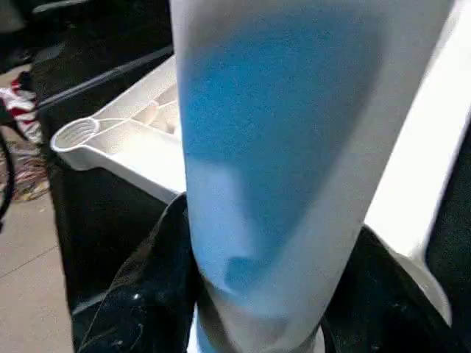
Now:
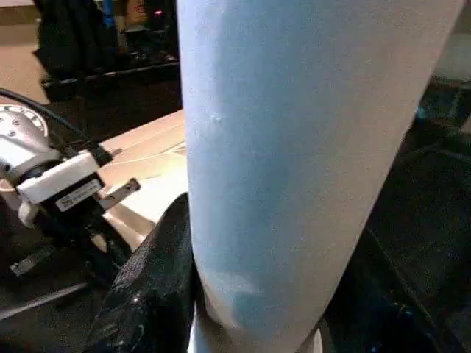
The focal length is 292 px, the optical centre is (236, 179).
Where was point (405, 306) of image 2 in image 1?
on the gripper
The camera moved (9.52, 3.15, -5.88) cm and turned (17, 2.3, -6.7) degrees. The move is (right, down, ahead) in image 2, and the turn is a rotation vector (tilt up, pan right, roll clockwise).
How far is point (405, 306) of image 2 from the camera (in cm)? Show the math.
Match in image 1: it moves with the camera, so can't triangulate
Estimated depth ≈ 5.8 cm
